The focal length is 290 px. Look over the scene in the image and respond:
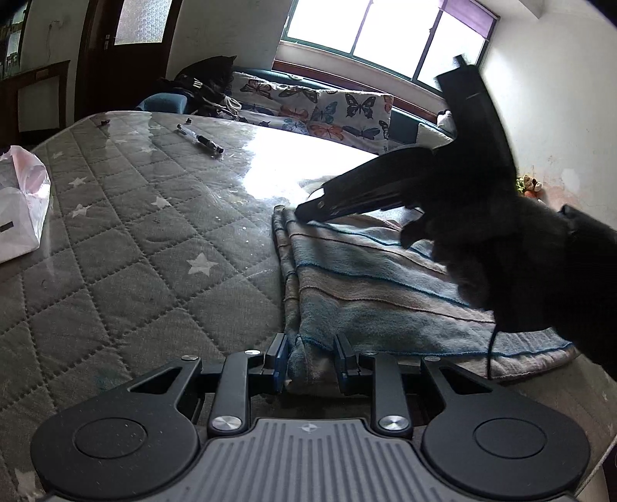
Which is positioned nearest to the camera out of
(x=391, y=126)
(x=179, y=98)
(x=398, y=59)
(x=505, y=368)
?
(x=505, y=368)

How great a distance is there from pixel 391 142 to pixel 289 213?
6.633ft

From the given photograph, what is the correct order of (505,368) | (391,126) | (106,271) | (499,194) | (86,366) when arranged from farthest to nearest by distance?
1. (391,126)
2. (505,368)
3. (106,271)
4. (499,194)
5. (86,366)

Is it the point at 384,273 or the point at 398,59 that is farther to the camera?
the point at 398,59

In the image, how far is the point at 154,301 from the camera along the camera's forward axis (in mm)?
168

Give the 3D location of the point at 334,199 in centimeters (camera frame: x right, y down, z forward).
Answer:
(1.6, -5.1, 19.8)

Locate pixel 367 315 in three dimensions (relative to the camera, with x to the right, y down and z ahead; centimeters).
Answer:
(3.9, 3.1, 19.3)

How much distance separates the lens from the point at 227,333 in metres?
0.169

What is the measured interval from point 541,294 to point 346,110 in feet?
6.320

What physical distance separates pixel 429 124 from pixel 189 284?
2419 millimetres

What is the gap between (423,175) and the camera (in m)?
0.164

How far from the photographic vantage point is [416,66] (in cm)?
228.3

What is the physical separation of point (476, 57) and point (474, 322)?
352.8 cm

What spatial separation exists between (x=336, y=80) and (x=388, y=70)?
840 mm

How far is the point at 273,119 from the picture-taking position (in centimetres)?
155.2

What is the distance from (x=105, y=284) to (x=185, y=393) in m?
0.142

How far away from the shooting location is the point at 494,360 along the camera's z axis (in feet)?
0.663

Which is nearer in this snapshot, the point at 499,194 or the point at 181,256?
the point at 499,194

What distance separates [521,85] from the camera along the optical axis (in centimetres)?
169.3

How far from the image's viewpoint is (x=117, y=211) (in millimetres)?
220

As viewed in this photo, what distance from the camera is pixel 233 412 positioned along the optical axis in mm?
65

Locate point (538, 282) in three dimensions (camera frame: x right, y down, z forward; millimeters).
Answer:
(147, 7, 141)
